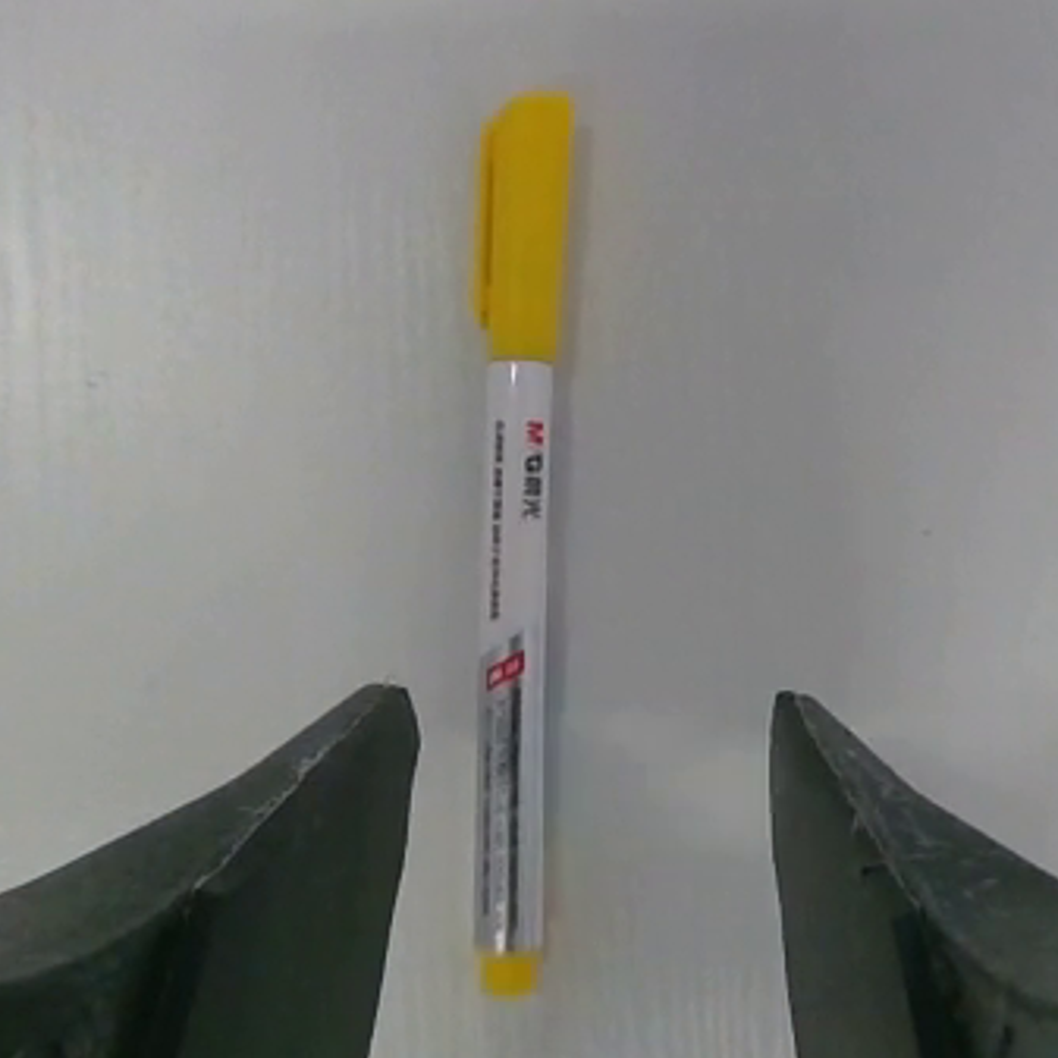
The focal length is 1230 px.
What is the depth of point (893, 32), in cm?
20.5
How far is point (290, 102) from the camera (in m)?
0.192
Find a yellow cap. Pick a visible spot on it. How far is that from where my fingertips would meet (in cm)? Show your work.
Where the fingertips would meet: pixel (650, 725), depth ~ 14.9 cm
Yellow cap: pixel (529, 139), depth ~ 18.9 cm
Ahead = object depth - fingertip depth = 18.9 - 14.9 = 4.0 cm
Right of the fingertips ~ -1.8 cm
Down from the fingertips ~ -8.5 cm
Straight-line distance = sqrt(ahead**2 + right**2 + down**2) = sqrt(4.0**2 + (-1.8)**2 + (-8.5)**2) = 9.6 cm
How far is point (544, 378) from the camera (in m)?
0.192
